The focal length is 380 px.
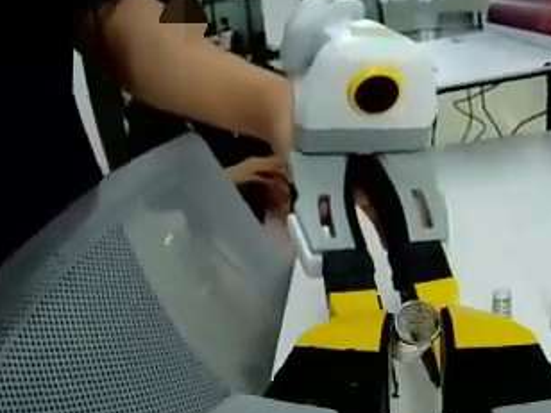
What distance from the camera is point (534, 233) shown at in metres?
0.330

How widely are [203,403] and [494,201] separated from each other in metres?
0.390

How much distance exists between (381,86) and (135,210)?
0.214 m

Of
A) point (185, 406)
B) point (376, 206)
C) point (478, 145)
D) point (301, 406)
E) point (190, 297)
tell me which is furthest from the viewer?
point (478, 145)

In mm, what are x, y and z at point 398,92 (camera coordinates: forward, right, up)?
(165, 56, 54)

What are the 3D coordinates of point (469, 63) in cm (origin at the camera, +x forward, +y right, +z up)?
(46.9, 27.6, 20.8)

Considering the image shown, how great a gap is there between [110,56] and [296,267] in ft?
0.954

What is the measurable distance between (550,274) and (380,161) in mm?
221

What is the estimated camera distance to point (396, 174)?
0.192 m

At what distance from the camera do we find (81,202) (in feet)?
0.848

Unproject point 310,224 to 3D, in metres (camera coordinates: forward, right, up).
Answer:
(0.183, 0.017, -0.009)

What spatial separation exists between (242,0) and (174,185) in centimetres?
587.4

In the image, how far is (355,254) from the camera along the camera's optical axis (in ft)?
0.568

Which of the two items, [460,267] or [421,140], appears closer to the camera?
[421,140]

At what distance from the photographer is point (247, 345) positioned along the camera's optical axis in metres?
0.309

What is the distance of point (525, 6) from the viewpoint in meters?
0.476

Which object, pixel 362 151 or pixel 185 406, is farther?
pixel 185 406

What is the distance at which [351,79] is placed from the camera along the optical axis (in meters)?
0.164

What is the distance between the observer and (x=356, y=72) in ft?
0.529

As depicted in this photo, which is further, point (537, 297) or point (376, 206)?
point (537, 297)

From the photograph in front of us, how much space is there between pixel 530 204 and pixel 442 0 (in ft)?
17.121

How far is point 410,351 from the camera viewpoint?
0.113 meters

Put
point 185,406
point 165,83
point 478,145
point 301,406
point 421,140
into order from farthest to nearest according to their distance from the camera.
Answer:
point 478,145 > point 165,83 > point 185,406 > point 421,140 > point 301,406
